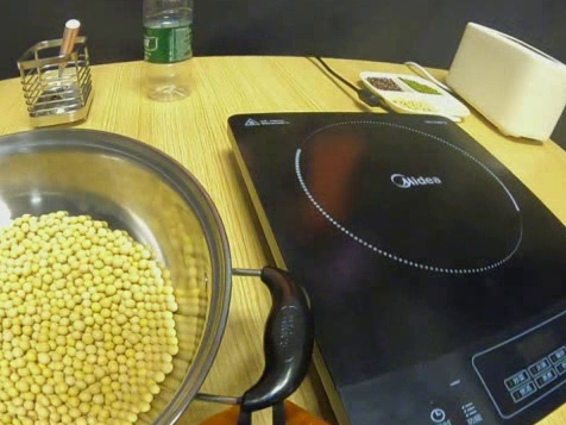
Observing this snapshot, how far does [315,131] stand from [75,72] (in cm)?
29.8

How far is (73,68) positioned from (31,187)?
218mm

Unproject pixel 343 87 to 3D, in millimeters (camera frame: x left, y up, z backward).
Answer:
(-100, 231, -586)

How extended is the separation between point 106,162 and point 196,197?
8.9 centimetres

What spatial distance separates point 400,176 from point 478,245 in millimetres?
93

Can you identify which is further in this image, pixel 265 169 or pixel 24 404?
pixel 265 169

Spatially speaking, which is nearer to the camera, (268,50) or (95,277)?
(95,277)

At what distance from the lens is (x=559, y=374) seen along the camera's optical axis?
17.5cm

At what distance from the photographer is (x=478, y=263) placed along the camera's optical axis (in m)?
0.242

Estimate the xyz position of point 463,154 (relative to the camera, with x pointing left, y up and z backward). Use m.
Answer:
(-0.185, 0.069, -0.356)

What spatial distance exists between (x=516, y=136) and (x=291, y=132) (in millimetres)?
413

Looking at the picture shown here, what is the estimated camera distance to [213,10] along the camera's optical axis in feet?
2.090

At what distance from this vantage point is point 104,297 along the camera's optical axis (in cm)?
21.9

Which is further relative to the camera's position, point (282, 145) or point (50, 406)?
point (282, 145)

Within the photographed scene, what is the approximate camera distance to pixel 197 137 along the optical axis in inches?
16.47

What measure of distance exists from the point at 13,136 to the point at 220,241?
0.199 metres

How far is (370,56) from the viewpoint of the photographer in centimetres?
79.0

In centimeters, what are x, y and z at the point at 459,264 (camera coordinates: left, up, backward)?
(-12.2, -3.9, -23.9)

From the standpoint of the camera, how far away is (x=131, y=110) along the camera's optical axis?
1.501ft

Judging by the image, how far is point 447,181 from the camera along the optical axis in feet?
1.026

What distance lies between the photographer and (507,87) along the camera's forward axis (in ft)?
1.614

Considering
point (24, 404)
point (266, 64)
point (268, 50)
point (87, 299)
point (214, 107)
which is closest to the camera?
point (24, 404)

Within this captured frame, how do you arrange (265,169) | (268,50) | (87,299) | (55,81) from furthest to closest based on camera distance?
(268,50)
(55,81)
(265,169)
(87,299)
